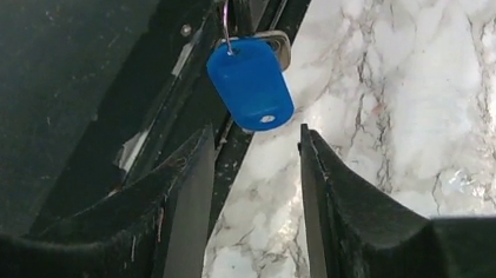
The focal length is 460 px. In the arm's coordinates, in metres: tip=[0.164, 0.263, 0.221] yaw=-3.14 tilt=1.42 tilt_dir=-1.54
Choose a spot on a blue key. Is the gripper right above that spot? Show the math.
Blue key: pixel (250, 90)
Where the gripper would land: (322, 261)
Error right in the image ≈ 0.001 m
Error up in the image ≈ 0.013 m
Image right, in the arm's axes = (cos(yaw), sin(yaw)) = (cos(-3.14), sin(-3.14)) = (-1.000, -0.002)
Image up, in the arm's axes = (-sin(yaw), cos(yaw)) = (0.002, -1.000)
Move = error right * image right + error up * image up = 0.001 * (-1.000, -0.002) + 0.013 * (0.002, -1.000) = (-0.001, -0.013) m
Goal = tip + move = (0.164, 0.263) + (-0.001, -0.013) = (0.163, 0.250) m
Distance to move = sqrt((-0.001)^2 + (-0.013)^2) = 0.013 m
Lined up (within 0.02 m)? 0.013 < 0.02, so yes
